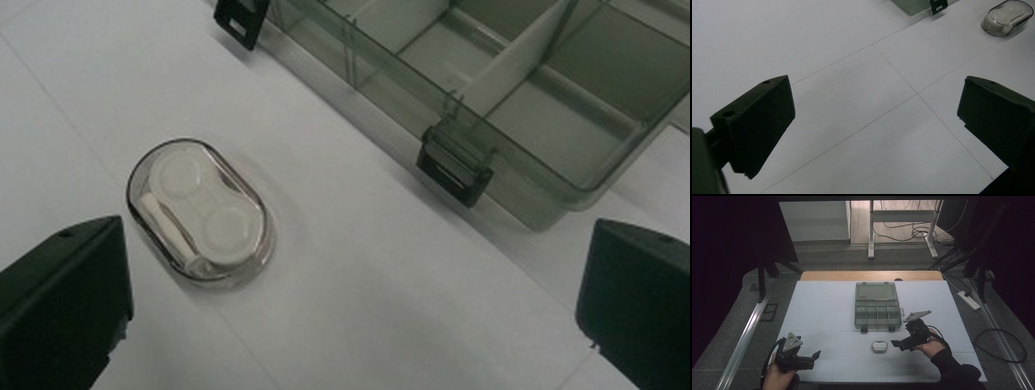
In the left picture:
the organizer box at (507, 53) range from camera (cm): 15.5
the oval case at (200, 212) range from camera (cm): 16.6
the point at (353, 122) range from camera (cm): 19.7
the point at (504, 369) range from camera (cm): 15.5
the point at (317, 282) range from camera (cm): 17.0
